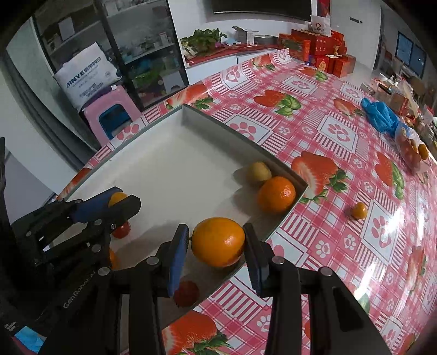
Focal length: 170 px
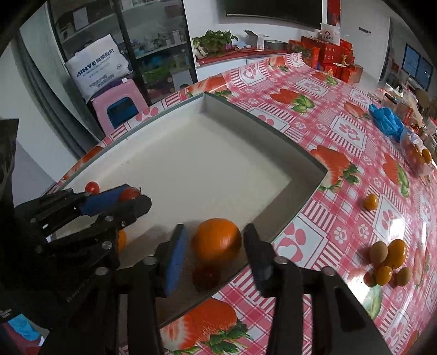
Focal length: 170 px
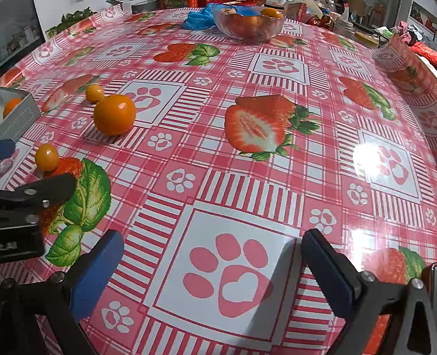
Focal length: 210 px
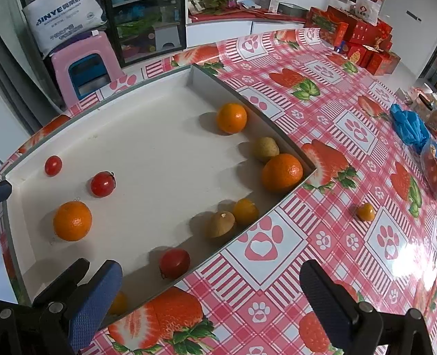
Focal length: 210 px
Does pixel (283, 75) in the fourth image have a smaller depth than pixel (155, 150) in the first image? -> no
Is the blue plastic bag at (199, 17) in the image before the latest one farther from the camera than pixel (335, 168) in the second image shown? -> yes
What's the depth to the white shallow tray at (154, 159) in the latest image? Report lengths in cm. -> approximately 21.4cm
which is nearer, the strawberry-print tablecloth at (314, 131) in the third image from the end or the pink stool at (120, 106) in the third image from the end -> the strawberry-print tablecloth
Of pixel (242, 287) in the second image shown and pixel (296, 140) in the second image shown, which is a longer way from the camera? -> pixel (296, 140) in the second image shown
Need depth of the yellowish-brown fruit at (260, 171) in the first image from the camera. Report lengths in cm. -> approximately 17.0cm
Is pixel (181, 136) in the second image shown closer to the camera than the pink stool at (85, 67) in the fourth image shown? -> yes
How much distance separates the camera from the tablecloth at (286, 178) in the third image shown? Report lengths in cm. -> approximately 13.9cm
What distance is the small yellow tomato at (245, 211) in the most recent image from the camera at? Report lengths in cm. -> approximately 17.3cm
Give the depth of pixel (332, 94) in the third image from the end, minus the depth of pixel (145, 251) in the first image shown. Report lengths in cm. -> 13.3cm
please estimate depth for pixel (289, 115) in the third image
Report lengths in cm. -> approximately 17.7cm
